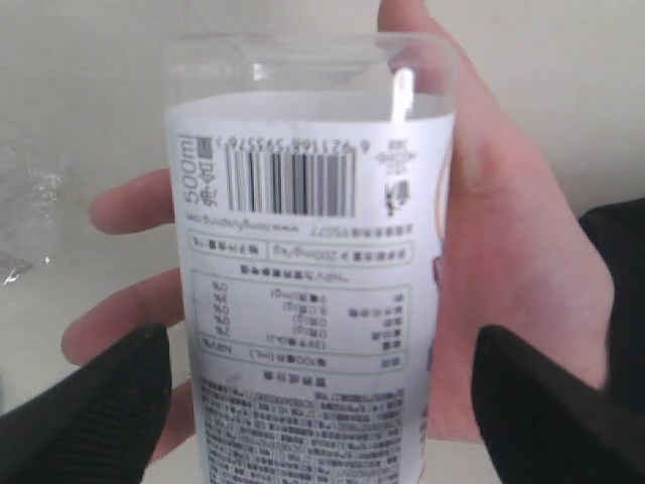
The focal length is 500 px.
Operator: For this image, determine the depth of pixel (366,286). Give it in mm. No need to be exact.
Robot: About 93 millimetres.
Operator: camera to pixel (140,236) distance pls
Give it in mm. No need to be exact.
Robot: About 232 millimetres.
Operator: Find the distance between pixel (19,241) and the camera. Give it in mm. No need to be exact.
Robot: About 236 millimetres.
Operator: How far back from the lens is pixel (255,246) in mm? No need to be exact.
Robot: About 93 millimetres.
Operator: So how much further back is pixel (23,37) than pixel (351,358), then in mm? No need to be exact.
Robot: About 129 millimetres.
